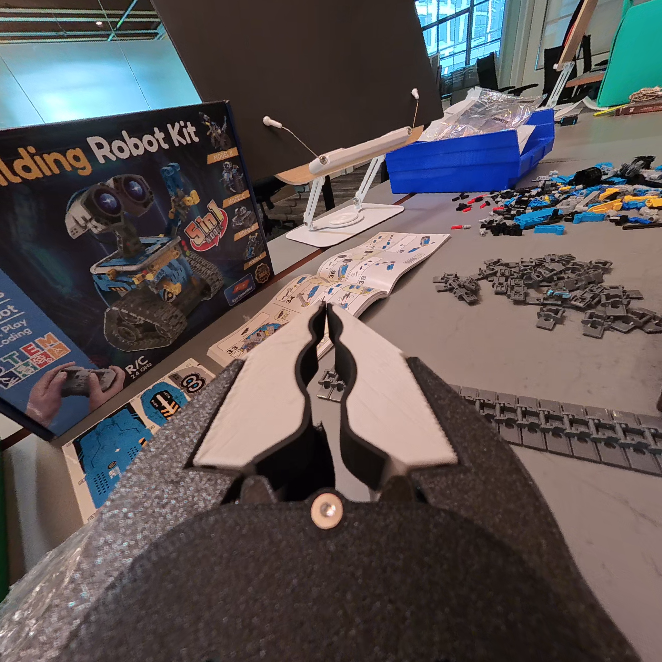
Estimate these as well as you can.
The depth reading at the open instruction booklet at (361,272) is 371 millimetres.
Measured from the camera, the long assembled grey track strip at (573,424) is 174 millimetres away.
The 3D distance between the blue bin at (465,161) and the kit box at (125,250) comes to 602 millimetres.
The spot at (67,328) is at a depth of 246 millimetres.
